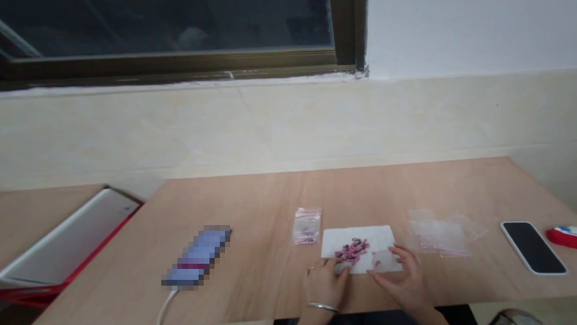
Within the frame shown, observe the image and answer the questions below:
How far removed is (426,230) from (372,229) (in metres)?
0.132

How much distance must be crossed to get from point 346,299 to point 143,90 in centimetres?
75.6

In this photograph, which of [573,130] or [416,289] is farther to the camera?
[573,130]

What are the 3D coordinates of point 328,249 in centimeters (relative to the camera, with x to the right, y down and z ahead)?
(9.2, 27.0, 47.4)

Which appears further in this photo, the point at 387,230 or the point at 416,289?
the point at 387,230

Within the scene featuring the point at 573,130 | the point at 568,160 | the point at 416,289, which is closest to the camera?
the point at 416,289

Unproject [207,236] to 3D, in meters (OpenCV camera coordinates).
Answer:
(-0.182, 0.239, 0.573)

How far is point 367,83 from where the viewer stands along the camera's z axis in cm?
49.2

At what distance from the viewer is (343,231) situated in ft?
1.638

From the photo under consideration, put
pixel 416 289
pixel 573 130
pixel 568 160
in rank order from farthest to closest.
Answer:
1. pixel 568 160
2. pixel 573 130
3. pixel 416 289

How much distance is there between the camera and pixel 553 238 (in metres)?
0.300

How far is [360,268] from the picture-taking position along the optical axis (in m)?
0.409

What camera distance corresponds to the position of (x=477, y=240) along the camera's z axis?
0.365m

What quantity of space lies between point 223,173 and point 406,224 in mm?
660

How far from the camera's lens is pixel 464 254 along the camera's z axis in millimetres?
352

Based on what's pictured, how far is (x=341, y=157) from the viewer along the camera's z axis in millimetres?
673

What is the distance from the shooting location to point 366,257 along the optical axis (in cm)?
42.5

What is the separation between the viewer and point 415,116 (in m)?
0.526

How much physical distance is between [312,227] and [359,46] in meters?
0.564

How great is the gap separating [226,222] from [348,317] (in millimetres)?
427

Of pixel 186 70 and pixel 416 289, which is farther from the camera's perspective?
pixel 186 70

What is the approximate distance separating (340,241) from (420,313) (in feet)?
0.794

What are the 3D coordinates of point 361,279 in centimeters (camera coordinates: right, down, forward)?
(14.7, 32.6, 39.5)
